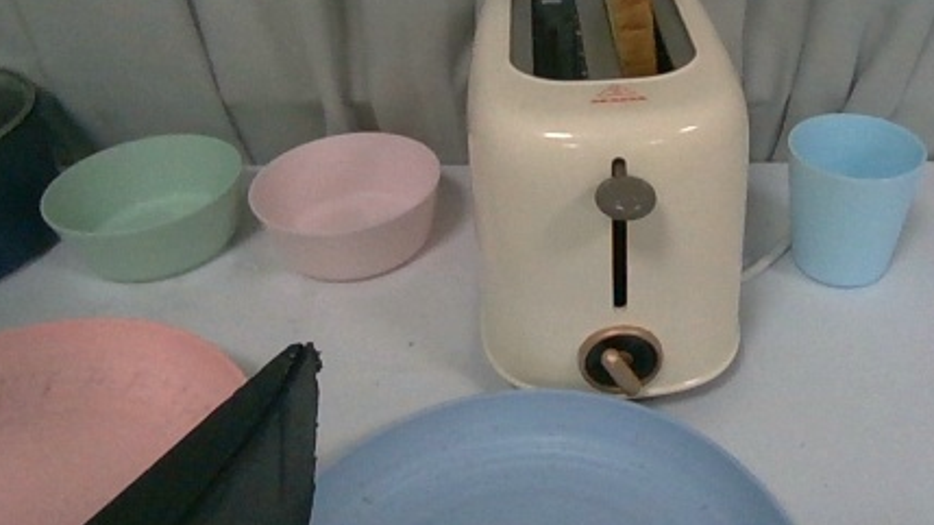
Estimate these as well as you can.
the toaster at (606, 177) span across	12.2cm.
